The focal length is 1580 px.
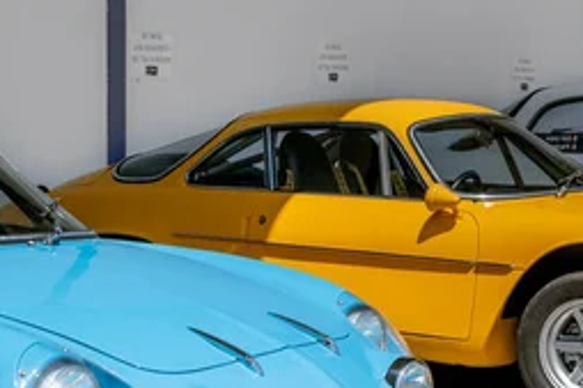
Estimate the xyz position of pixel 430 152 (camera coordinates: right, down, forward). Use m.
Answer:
(0.63, -0.19, 7.23)

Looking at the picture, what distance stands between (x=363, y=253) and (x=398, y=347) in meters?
2.52

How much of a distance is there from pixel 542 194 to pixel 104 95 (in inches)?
136

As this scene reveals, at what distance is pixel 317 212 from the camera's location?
24.1ft

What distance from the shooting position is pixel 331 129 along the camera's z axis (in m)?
7.47

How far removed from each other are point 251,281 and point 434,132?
9.28 feet

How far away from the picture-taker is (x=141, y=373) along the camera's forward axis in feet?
12.4

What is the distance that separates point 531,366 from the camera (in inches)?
266

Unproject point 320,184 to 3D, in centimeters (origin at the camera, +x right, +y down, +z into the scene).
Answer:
(14, -4, 744)

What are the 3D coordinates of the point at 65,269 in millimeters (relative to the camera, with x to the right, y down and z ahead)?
(-645, 216, 4489)

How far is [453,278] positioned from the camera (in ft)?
22.8

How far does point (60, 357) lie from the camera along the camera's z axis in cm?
371

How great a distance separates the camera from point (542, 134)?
394 inches

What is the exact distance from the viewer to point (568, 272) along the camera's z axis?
6.78 m

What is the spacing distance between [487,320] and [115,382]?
342cm

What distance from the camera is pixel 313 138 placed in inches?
296

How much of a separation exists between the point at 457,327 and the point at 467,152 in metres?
0.88

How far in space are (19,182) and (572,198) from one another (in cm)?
290
